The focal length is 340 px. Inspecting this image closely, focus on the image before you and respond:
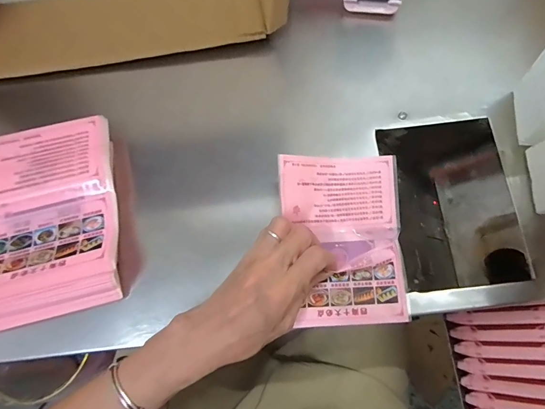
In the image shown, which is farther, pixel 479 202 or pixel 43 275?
pixel 479 202

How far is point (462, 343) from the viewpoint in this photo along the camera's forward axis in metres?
0.37

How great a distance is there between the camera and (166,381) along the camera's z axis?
0.914ft

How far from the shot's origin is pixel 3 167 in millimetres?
360

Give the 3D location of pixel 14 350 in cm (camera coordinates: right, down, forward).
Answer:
(-55.3, 31.8, 80.9)

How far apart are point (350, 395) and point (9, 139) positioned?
1.573ft

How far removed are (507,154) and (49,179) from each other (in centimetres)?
46.1

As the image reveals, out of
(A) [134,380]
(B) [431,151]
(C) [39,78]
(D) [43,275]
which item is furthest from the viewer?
(B) [431,151]

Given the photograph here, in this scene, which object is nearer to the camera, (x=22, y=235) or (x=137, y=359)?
(x=137, y=359)

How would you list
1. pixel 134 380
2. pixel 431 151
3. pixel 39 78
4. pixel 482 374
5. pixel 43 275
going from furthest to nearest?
pixel 431 151 > pixel 39 78 > pixel 482 374 > pixel 43 275 > pixel 134 380

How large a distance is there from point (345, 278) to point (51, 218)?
283 mm

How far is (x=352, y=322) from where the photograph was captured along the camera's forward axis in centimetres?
30.4

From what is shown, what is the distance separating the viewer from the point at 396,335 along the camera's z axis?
0.48 meters

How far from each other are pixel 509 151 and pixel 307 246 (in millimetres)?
241

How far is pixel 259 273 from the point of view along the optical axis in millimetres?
277

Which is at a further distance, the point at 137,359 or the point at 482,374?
the point at 482,374

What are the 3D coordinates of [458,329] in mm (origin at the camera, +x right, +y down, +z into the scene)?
(218, 146, 374)

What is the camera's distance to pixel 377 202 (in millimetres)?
320

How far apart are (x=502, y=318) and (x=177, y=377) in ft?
1.09

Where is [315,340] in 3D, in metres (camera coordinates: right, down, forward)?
(0.069, 0.208, 0.515)

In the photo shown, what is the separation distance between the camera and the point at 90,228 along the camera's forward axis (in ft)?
1.11

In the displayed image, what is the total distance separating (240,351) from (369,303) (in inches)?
4.79

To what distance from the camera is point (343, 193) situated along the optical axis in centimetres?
33.8
